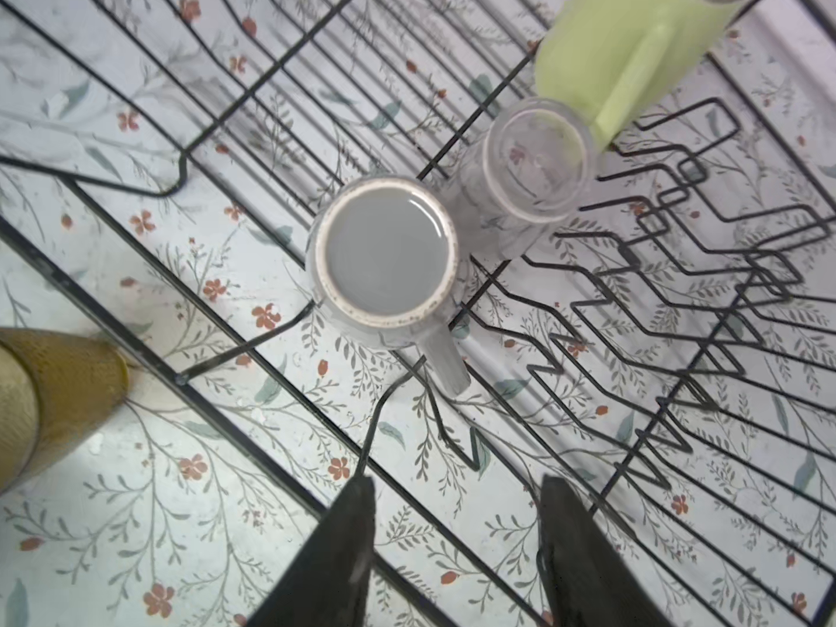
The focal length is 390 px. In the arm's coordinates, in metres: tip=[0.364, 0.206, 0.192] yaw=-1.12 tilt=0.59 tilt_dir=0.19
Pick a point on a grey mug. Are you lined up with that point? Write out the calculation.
Grey mug: pixel (389, 250)
Going straight down, the gripper lands at: (414, 385)
Offset right in the picture ~ -0.018 m
Offset up in the picture ~ 0.066 m
Picture right, in the arm's axes = (cos(yaw), sin(yaw)) = (cos(-1.12), sin(-1.12)) = (0.436, -0.900)
Picture up, in the arm's axes = (-sin(yaw), cos(yaw)) = (0.900, 0.436)
Move = offset right * picture right + offset up * picture up = -0.018 * (0.436, -0.900) + 0.066 * (0.900, 0.436) = (0.052, 0.045) m
New position = tip + move = (0.364, 0.206) + (0.052, 0.045) = (0.416, 0.251) m
Length of the move = sqrt(0.052**2 + 0.045**2) = 0.069 m
Lined up (within 0.02 m)? 0.069 >= 0.02, so no
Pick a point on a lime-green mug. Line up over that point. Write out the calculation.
Lime-green mug: pixel (628, 26)
Going straight down, the gripper lands at: (414, 385)
Offset right in the picture ~ 0.096 m
Offset up in the picture ~ 0.177 m
Picture right, in the arm's axes = (cos(yaw), sin(yaw)) = (cos(-1.12), sin(-1.12)) = (0.436, -0.900)
Picture up, in the arm's axes = (-sin(yaw), cos(yaw)) = (0.900, 0.436)
Move = offset right * picture right + offset up * picture up = 0.096 * (0.436, -0.900) + 0.177 * (0.900, 0.436) = (0.201, -0.009) m
New position = tip + move = (0.364, 0.206) + (0.201, -0.009) = (0.565, 0.197) m
Length of the move = sqrt(0.201**2 + (-0.009)**2) = 0.201 m
Lined up before the move (within 0.02 m)? 0.201 >= 0.02, so no
